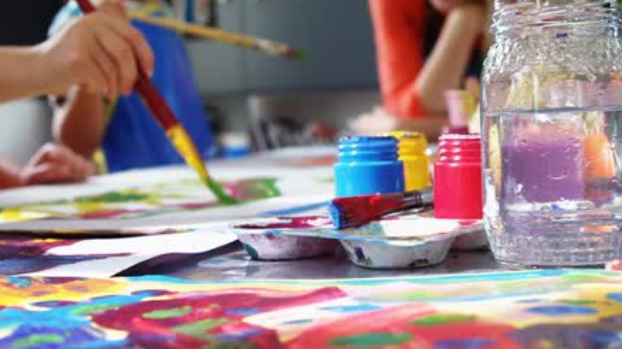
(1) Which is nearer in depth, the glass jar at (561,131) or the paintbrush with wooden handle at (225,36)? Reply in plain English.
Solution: The glass jar is the nearer one.
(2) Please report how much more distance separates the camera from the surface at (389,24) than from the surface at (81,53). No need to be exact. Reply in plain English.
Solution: Roughly 89 centimetres farther from the camera.
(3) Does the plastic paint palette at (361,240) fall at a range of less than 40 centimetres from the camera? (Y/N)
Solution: N
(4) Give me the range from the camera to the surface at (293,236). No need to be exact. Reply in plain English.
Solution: 73 centimetres from the camera.
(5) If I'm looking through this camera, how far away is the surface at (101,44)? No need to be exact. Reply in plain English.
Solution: I'd say 101 centimetres.
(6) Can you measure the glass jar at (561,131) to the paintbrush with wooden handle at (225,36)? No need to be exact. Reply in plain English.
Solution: The distance is about 77 centimetres.
